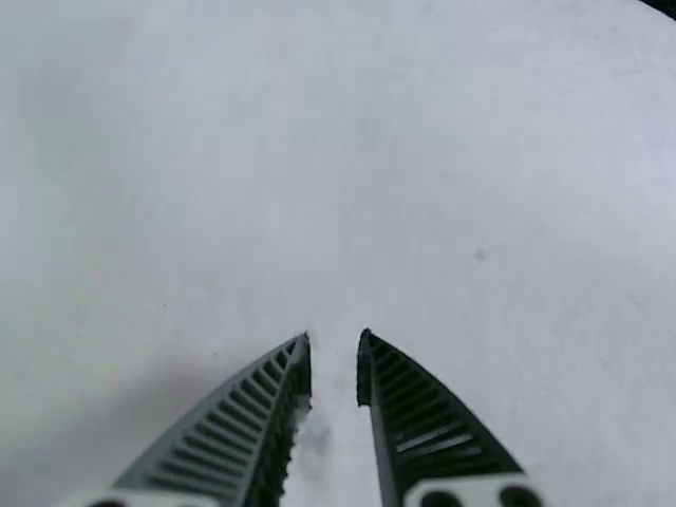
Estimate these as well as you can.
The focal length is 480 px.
- Now determine: the point at x=424, y=436 or the point at x=31, y=36, which is farther from the camera?
- the point at x=31, y=36
- What depth would a depth sensor at the camera report for the point at x=575, y=92 in meters?
- approximately 0.214 m
- Judge whether the point at x=303, y=296 lies more than 0.38 m away from the camera.
- no
- Please determine how far apart the point at x=552, y=378 and the point at x=577, y=318 are. Use meters.
- approximately 0.026 m
- What's the camera's distance to the point at x=552, y=378 in meters?
- approximately 0.168 m
